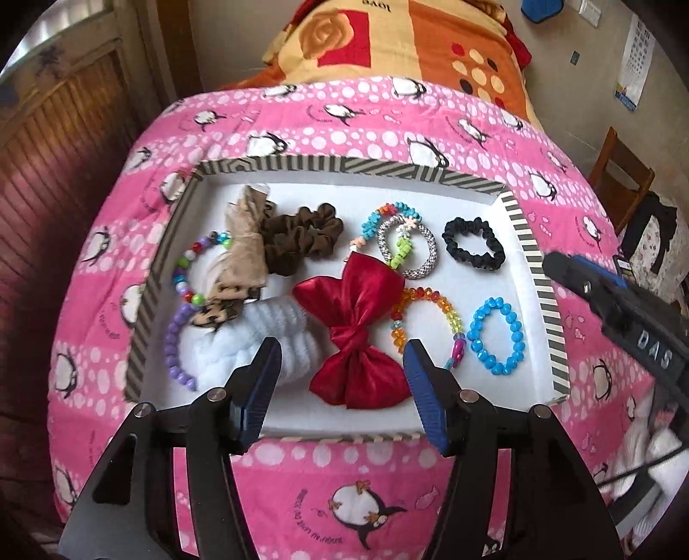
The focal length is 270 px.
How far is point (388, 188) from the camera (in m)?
0.257
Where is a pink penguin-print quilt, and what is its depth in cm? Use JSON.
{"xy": [321, 500], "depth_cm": 13.4}
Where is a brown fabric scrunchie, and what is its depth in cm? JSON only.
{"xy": [307, 234], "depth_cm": 20.1}
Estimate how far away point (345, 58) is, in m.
0.313
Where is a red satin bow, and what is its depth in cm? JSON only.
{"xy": [357, 378], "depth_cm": 16.0}
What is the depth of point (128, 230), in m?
0.210
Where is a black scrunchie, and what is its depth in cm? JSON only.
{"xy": [455, 226], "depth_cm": 23.3}
